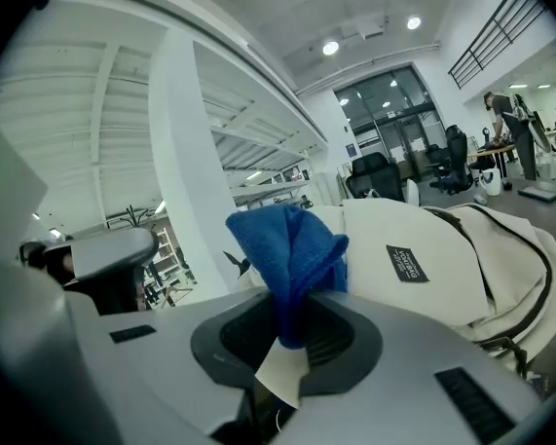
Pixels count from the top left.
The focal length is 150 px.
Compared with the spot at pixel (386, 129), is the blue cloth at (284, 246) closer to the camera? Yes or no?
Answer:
yes
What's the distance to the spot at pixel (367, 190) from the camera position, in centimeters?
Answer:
approx. 107.7 cm
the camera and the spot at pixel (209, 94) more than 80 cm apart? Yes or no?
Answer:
yes
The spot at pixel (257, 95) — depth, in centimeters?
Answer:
approx. 149.3 cm
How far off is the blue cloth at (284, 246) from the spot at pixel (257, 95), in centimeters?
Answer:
approx. 215.3 cm
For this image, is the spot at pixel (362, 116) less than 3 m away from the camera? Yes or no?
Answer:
no
